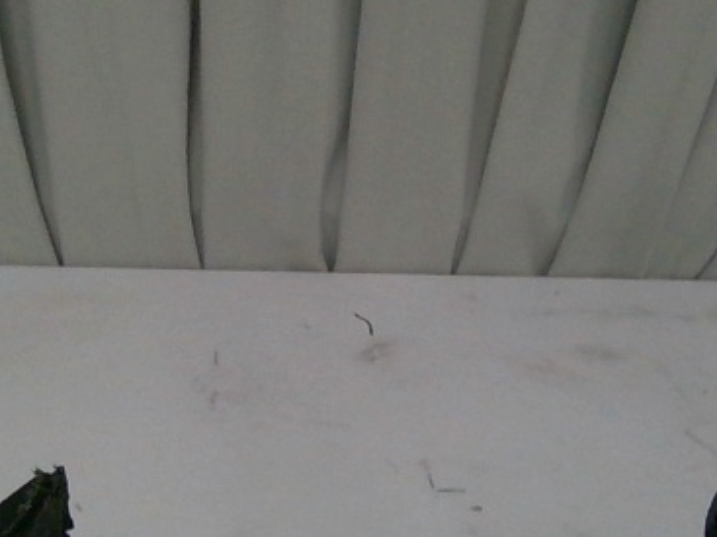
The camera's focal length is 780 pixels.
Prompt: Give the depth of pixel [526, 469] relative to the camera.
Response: 49.2cm

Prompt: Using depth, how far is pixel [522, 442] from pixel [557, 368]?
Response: 9.8cm

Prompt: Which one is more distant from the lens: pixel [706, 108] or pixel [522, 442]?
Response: pixel [706, 108]

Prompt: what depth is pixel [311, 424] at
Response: 51.5cm

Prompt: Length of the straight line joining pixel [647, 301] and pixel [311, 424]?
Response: 34.4cm

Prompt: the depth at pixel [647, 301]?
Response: 69.6cm

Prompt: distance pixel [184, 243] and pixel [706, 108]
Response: 43.2cm

